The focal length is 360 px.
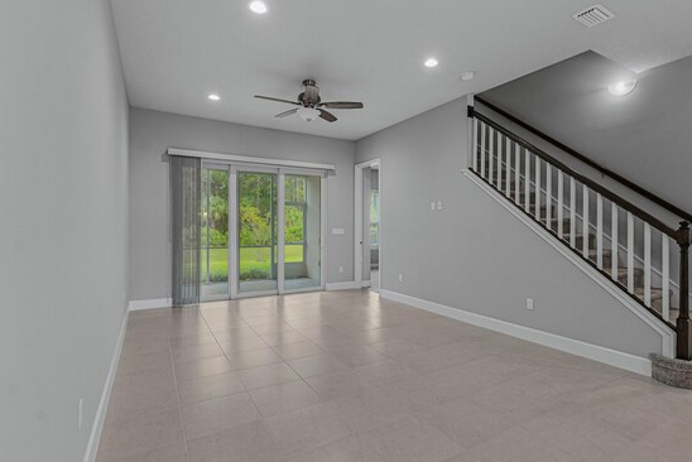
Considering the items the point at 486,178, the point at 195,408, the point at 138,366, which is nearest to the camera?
the point at 195,408

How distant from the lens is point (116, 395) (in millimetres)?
2812

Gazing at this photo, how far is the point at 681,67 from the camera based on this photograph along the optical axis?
146 inches

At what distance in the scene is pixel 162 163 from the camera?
5812mm

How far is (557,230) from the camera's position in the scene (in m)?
4.21

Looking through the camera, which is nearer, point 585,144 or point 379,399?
point 379,399

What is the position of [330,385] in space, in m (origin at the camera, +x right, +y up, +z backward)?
(-0.12, -1.25, -2.91)

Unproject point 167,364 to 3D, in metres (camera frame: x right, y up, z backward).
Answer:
(-1.67, -1.25, -3.44)

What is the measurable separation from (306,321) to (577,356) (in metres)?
3.19

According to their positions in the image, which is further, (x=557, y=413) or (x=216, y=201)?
(x=216, y=201)

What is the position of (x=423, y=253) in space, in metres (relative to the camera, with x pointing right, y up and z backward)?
(1.25, -0.35, -5.70)

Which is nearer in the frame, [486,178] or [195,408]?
[195,408]

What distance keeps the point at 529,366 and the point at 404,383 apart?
1.28 meters

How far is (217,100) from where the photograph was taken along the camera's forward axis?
17.2ft

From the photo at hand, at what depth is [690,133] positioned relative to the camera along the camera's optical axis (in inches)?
144

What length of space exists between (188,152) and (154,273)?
199 cm

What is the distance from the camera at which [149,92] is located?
198 inches

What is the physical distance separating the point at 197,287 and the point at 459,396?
15.2ft

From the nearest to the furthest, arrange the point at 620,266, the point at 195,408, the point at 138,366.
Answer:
1. the point at 195,408
2. the point at 138,366
3. the point at 620,266

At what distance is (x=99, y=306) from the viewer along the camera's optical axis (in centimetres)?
243

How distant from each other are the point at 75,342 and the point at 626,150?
542 cm

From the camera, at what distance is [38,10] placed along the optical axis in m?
1.20

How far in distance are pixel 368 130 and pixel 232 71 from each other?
3048 millimetres
